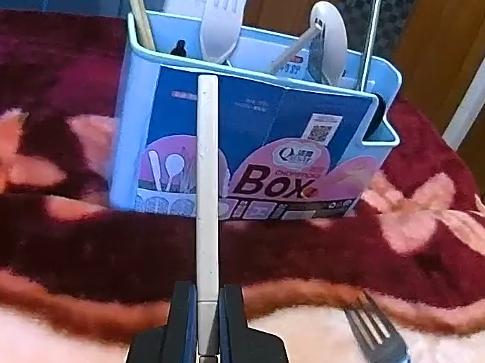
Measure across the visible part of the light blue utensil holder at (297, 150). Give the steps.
Real size ≈ 12.7 cm
Opposite edges: (246, 218), (268, 30)
Size in the image = √((268 - 246)² + (218 - 30)²) = 189 px
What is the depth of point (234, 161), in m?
0.25
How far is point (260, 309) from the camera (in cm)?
23.6
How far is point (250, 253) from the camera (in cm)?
26.9
